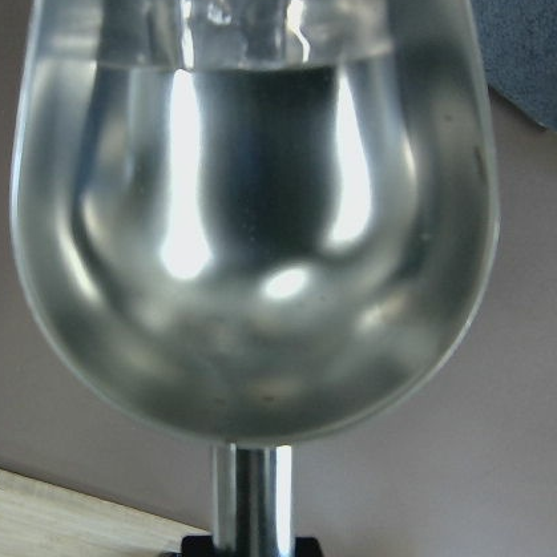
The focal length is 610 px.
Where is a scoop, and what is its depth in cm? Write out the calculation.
Position in the image: (255, 212)
Edges: (13, 237), (495, 237)
Size in the image = 495 - 13 = 482 px
True size ≈ 11.8 cm
Depth = focal length · true size / size in the image = 610 · 11.8 / 482 = 14.9 cm
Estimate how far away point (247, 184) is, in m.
0.146
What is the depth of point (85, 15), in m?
0.152
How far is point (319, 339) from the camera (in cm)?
13.7
